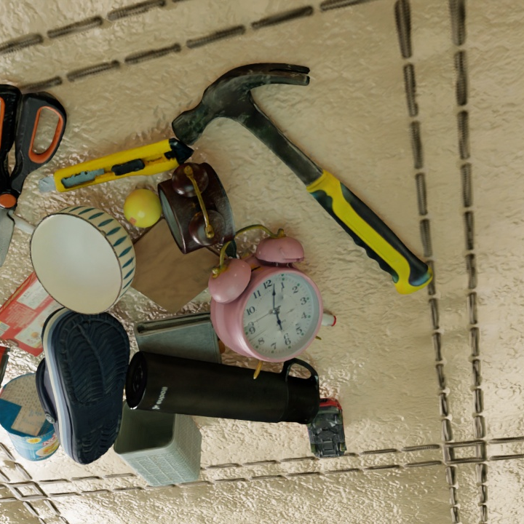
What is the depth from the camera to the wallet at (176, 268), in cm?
75.0
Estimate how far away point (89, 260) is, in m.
0.681
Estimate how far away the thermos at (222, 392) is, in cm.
82.0
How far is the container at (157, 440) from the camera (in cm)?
93.7
